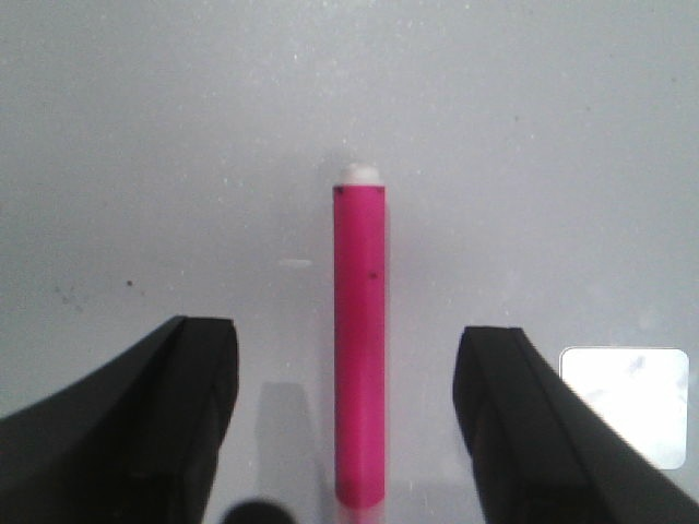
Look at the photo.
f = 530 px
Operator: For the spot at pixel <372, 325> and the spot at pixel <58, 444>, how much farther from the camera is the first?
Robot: Approx. 9.3 cm.
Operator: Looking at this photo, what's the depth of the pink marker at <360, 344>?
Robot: Approx. 16.2 cm.
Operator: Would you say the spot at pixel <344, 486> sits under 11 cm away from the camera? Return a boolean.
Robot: False
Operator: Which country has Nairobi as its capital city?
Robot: Kenya
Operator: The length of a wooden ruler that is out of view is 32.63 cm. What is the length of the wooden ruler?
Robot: The wooden ruler is 32.63 cm long.
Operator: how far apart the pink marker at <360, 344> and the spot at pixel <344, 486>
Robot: Approx. 4.4 cm.
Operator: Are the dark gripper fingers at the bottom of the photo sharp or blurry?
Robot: Blurry
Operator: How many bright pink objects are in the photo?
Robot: One
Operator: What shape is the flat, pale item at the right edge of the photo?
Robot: Square with rounded corners
